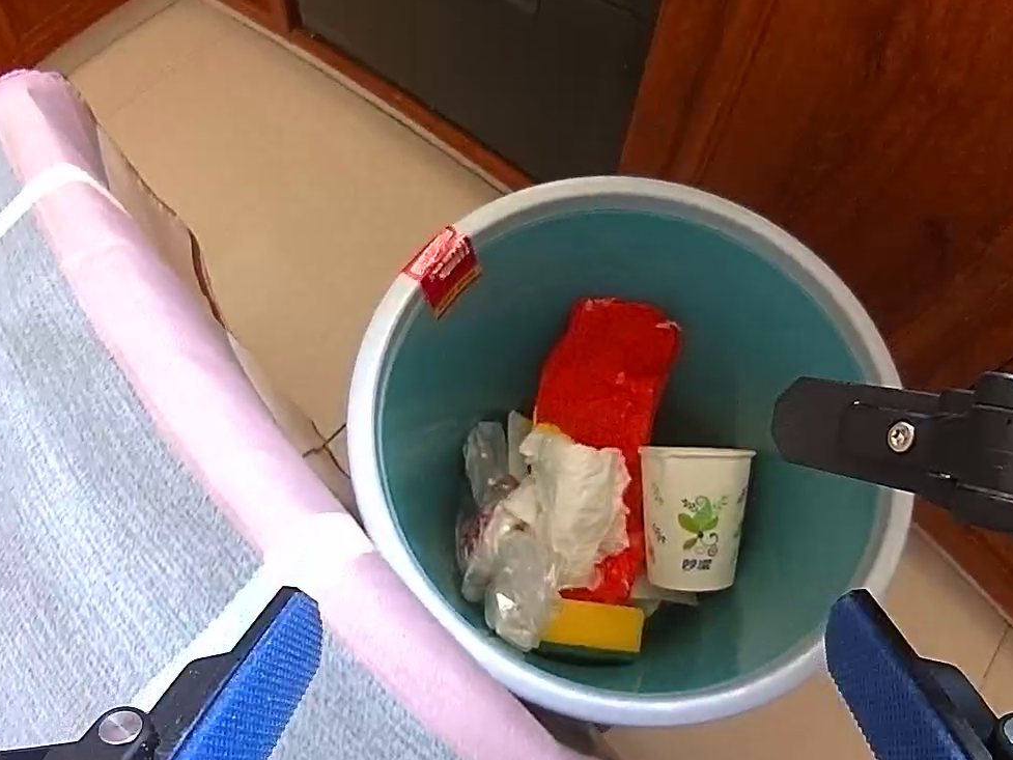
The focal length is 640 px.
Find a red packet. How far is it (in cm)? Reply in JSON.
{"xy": [610, 372], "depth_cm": 37.5}
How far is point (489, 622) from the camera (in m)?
0.32
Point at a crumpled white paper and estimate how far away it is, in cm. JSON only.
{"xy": [584, 491], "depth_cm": 34.9}
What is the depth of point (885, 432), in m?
0.10
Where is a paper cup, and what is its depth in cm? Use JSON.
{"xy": [698, 517], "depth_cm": 34.3}
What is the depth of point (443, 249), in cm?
25.1
